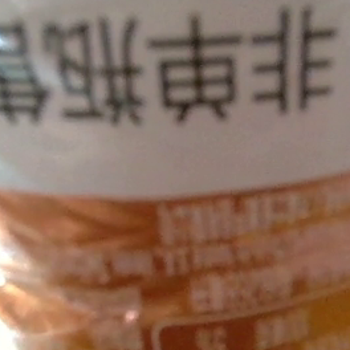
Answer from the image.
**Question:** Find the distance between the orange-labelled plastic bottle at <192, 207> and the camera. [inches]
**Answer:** 1.9

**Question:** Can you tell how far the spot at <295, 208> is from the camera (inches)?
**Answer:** 1.9

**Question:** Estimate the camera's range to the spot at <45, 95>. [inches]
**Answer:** 1.8

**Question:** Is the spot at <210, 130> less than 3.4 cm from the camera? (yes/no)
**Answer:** No.

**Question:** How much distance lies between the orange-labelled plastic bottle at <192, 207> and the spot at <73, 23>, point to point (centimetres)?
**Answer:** 1.8

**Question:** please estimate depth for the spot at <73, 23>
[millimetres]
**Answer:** 44

